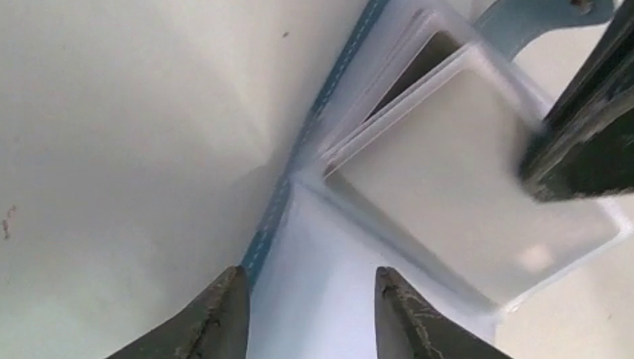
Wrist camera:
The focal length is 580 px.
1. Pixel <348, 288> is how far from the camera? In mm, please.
168
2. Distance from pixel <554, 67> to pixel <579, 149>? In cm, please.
9.7
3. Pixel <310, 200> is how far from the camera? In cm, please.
16.9
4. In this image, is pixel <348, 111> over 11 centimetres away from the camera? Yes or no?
yes
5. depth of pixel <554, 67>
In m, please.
0.230
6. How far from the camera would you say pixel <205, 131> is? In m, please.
0.166
